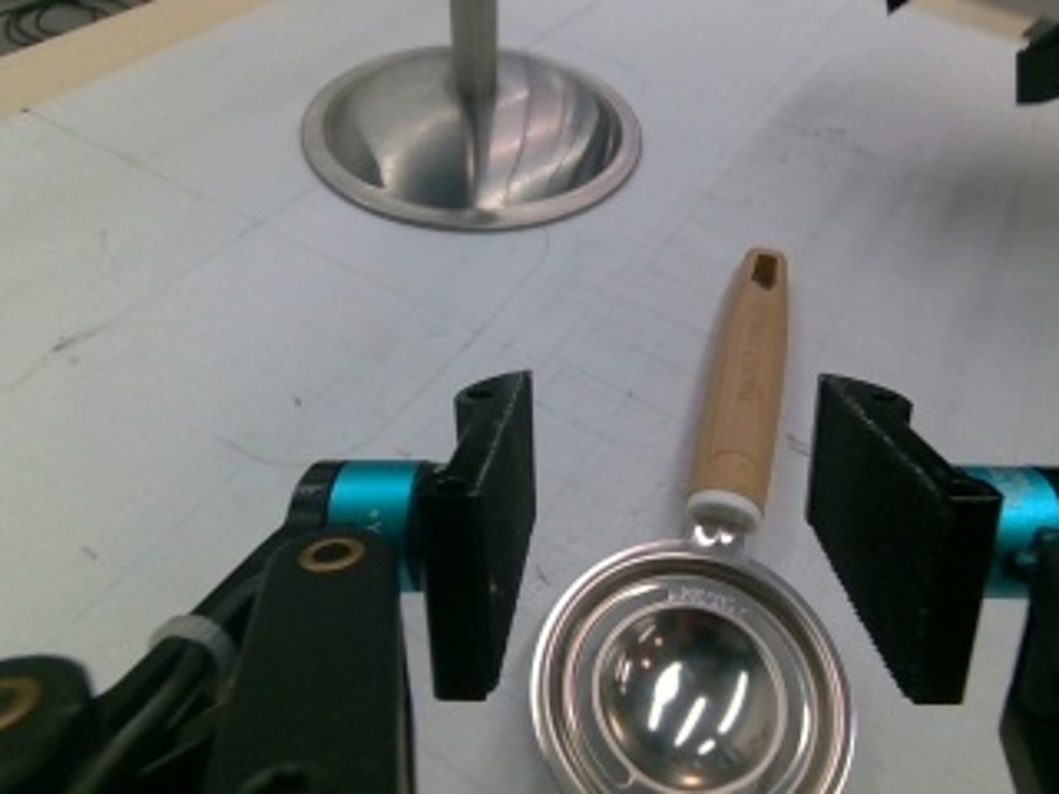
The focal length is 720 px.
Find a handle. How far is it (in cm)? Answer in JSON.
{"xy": [736, 451], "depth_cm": 20.1}
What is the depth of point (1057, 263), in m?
0.306
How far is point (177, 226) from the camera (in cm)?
26.3
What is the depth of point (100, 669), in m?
0.165
